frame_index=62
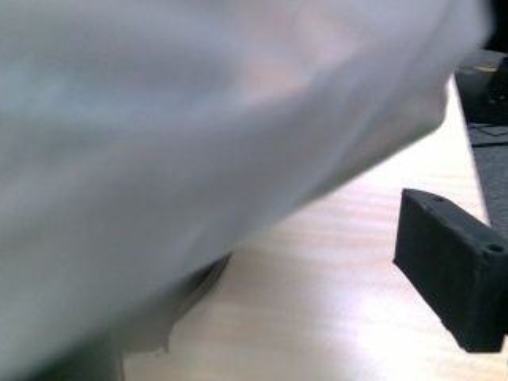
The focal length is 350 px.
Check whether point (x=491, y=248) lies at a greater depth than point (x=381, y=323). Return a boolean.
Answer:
False
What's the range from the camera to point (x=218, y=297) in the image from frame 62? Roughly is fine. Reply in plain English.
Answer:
The depth of point (x=218, y=297) in the image from frame 62 is 18 cm.
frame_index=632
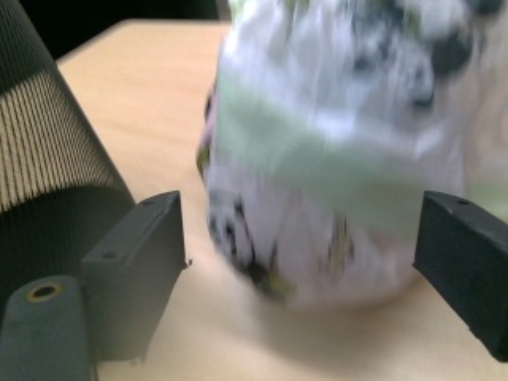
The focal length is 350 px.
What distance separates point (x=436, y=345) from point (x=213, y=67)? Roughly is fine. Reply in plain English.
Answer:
Going straight from point (x=436, y=345) to point (x=213, y=67) covers 39 cm.
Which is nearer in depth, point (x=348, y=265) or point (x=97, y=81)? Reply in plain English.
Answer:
From the camera's viewpoint, the closer of point (x=348, y=265) and point (x=97, y=81) is point (x=348, y=265).
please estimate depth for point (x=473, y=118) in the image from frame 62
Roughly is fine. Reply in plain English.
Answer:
Point (x=473, y=118) in the image from frame 62 sits 104 cm from the camera.
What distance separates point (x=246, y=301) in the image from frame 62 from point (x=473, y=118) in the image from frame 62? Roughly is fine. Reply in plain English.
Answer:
Point (x=473, y=118) in the image from frame 62 lies at a distance from point (x=246, y=301) in the image from frame 62 of about 114 cm.
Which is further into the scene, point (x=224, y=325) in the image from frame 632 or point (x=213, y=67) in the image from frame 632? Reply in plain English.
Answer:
Of point (x=224, y=325) in the image from frame 632 and point (x=213, y=67) in the image from frame 632, the one farther from the camera is point (x=213, y=67) in the image from frame 632.
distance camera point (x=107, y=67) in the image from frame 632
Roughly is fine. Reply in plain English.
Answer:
Seen from the camera, point (x=107, y=67) in the image from frame 632 lies at a depth of 51 cm.
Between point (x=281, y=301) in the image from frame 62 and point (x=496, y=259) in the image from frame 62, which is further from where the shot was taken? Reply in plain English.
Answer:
As for point (x=496, y=259) in the image from frame 62 and point (x=281, y=301) in the image from frame 62, the farther away is point (x=281, y=301) in the image from frame 62.
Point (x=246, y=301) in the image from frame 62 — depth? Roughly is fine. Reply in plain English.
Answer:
The range from the camera to point (x=246, y=301) in the image from frame 62 is 17 cm.
